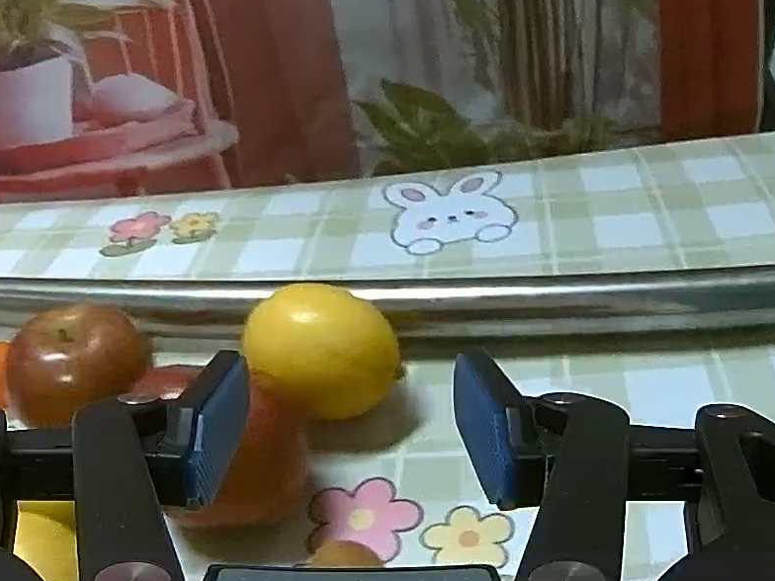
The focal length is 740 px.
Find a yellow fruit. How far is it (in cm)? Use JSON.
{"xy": [42, 541], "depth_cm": 19.8}
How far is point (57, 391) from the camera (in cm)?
27.2
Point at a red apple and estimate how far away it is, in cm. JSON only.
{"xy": [75, 355], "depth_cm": 27.8}
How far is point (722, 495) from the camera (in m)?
0.069
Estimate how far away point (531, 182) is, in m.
0.443
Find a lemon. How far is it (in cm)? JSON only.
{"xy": [327, 350], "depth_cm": 27.1}
